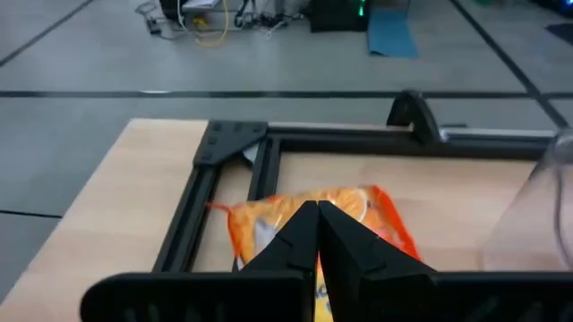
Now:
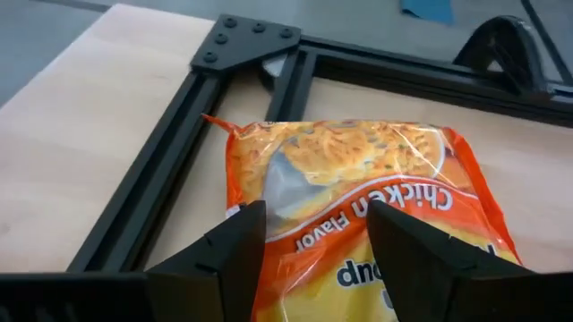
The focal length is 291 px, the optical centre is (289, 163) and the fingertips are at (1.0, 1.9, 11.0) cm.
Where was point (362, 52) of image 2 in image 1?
[311, 132]
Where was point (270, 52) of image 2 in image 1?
[247, 144]
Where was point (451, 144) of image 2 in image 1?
[372, 198]
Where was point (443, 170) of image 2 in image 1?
[364, 219]
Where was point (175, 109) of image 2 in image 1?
[187, 197]
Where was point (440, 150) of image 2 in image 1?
[363, 205]
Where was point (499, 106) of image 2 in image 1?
[415, 154]
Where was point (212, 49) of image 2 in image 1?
[207, 149]
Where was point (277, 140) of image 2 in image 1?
[258, 212]
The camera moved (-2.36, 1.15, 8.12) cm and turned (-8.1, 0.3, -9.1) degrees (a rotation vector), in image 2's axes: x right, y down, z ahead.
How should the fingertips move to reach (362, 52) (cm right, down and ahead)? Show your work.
Match in image 1: (311, 132)
Lens distortion: small
Corrected for the turn = (311, 132) rotated by (8.1, -0.3, 9.1) degrees = (318, 94)
Parallax in x = 318 - 362 = -44 px
Pixels from centre = 318 - 289 = 29 px
Depth = (focal length * move right - pixels from centre * move ahead) / parallax = (291 * (-2.36) - 29 * 8.12) / (-44) = (-686.76 - 235.48) / (-44) = -922.24 / (-44) = 21.0 cm
Right of the camera = (x - centre x) * depth / focal length = (362 - 289) * 21.0 / 291 = 5.3 cm
Down from the camera = (y - centre y) * depth / focal length = (52 - 163) * 21.0 / 291 = -8.0 cm
Offset = (right, down, depth) - fingertips = (5.3, -8.0, 21.0) - (1.0, 1.9, 11.0) = (4.3, -9.9, 10.0) cm
Would the fingertips close on that exact spot? no
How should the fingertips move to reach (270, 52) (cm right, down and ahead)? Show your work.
Match in image 1: (247, 144)
Lens distortion: small
Corrected for the turn = (247, 144) rotated by (8.1, -0.3, 9.1) degrees = (251, 95)
Parallax in y = 95 - 52 = 43 px
Pixels from centre = 95 - 163 = -68 px
Depth = (focal length * move down - pixels from centre * move ahead) / parallax = (291 * 1.15 - (-68) * 8.12) / 43 = (334.65 - (-552.16)) / 43 = 886.81 / 43 = 20.6 cm
Right of the camera = (x - centre x) * depth / focal length = (270 - 289) * 20.6 / 291 = -1.3 cm
Down from the camera = (y - centre y) * depth / focal length = (52 - 163) * 20.6 / 291 = -7.9 cm
Offset = (right, down, depth) - fingertips = (-1.3, -7.9, 20.6) - (1.0, 1.9, 11.0) = (-2.3, -9.8, 9.6) cm
Would the fingertips close on that exact spot? no
